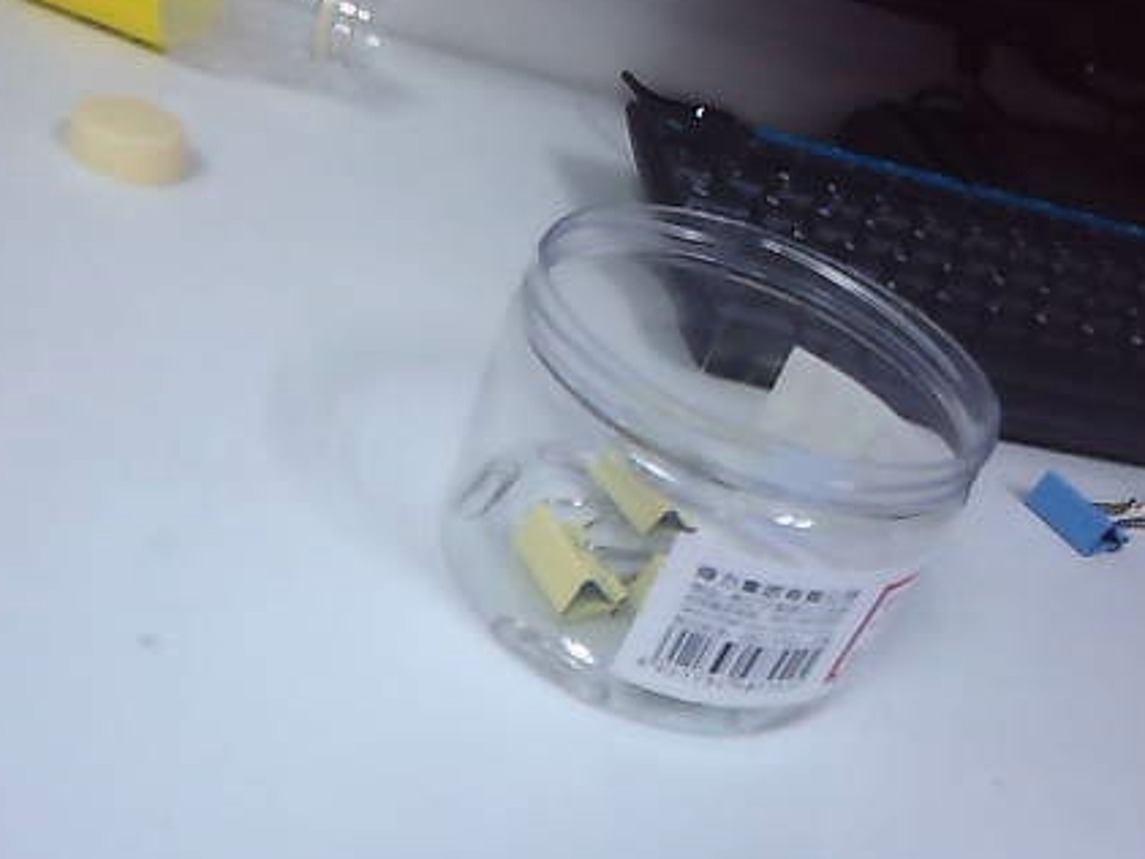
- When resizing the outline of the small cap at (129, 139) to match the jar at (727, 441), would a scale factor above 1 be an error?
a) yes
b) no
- b)
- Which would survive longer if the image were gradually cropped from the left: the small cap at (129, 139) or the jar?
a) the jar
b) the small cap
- a)
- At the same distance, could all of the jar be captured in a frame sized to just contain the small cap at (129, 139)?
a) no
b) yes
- a)
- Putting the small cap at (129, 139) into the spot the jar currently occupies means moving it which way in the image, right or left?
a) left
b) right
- b)
